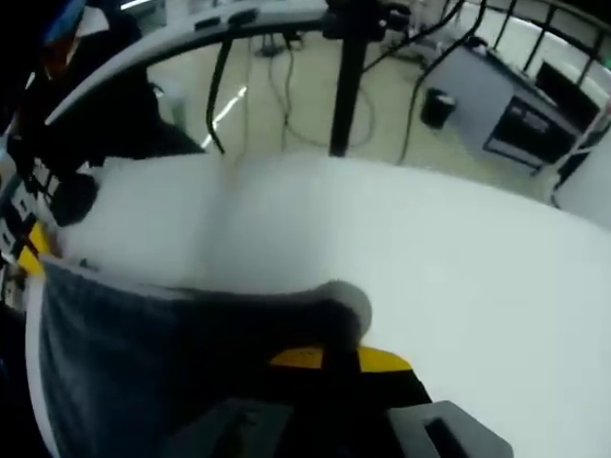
distant one of the point at (251, 116), the point at (408, 92) = the point at (408, 92)
additional distance the point at (451, 275) beyond the point at (171, 335) = 0.1 feet
the point at (251, 116) to the point at (432, 99) straight line = 4.5 feet
estimated depth of the point at (432, 99) = 4.6 feet
the point at (303, 160) camera range = 0.6 feet
